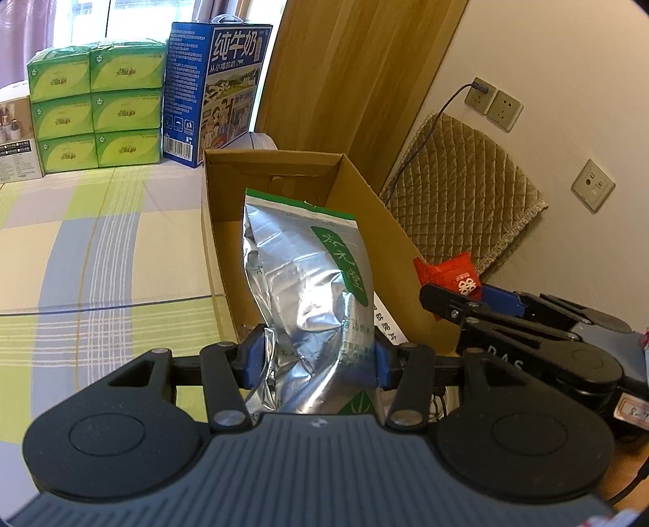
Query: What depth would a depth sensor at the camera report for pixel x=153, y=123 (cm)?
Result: 45.2 centimeters.
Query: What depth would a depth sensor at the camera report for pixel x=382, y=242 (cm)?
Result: 38.6 centimeters.
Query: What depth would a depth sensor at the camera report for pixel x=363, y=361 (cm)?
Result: 11.6 centimeters.
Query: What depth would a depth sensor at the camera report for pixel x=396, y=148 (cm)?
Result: 94.1 centimeters.
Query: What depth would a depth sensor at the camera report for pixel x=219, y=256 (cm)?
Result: 41.7 centimeters.
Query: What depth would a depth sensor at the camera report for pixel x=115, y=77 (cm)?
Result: 34.8 centimeters.
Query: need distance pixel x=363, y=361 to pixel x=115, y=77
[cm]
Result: 54.3 centimeters.
